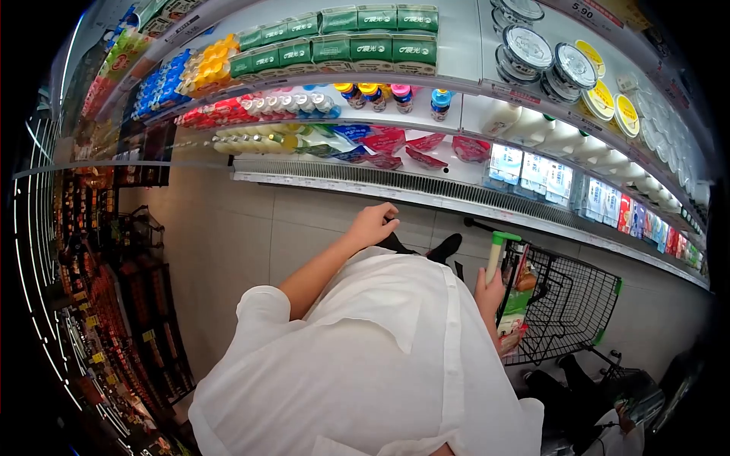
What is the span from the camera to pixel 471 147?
83.9 cm

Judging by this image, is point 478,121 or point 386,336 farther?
point 478,121

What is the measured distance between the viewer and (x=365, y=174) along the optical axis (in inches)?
44.66

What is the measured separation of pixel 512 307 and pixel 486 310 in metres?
0.375

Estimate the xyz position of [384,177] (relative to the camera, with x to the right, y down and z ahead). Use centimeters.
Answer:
(8.7, -28.7, 108.7)

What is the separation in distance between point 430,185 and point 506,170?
0.369m

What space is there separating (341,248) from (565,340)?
45.45 inches

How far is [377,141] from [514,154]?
0.550 metres

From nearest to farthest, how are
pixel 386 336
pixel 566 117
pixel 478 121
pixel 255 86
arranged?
1. pixel 386 336
2. pixel 566 117
3. pixel 255 86
4. pixel 478 121

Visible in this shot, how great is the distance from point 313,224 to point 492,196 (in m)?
1.206

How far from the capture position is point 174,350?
2.833m

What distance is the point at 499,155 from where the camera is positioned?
2.456ft

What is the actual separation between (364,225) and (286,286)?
0.722 feet

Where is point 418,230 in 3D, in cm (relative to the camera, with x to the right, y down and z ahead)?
(35.9, -5.3, 159.9)

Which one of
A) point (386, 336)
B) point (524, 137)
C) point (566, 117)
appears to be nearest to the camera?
point (386, 336)

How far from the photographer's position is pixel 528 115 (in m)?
0.406

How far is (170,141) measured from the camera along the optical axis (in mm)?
1968

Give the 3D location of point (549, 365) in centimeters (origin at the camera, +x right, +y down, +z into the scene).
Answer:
(162.4, 113.3, 137.7)

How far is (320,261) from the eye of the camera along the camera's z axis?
1.623 feet

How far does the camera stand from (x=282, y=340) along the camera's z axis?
0.223m

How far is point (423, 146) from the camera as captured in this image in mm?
910

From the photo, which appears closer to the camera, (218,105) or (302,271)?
(302,271)
